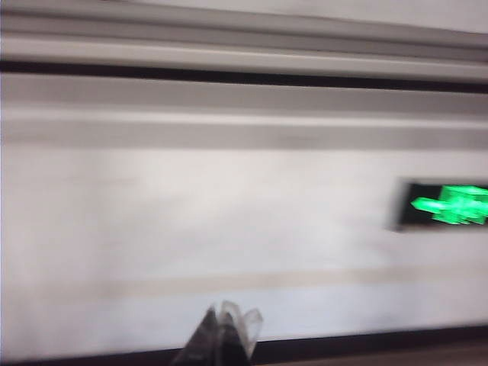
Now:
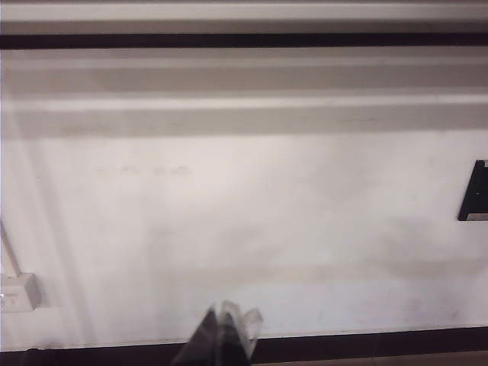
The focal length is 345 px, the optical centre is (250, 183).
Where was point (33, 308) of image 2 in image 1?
out of view
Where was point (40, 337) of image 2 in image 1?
out of view
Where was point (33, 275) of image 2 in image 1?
out of view
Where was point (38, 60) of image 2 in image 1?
out of view
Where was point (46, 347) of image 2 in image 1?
out of view
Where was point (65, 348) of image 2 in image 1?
out of view
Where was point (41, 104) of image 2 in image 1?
out of view
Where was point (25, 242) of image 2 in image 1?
out of view
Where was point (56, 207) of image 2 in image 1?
out of view
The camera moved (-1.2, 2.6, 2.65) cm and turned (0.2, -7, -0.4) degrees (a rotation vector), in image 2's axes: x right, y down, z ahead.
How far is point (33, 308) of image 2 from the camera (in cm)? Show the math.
In image 1: out of view, so can't triangulate
Depth: about 55.8 cm
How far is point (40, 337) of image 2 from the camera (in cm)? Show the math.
In image 1: out of view, so can't triangulate
Depth: about 60.5 cm
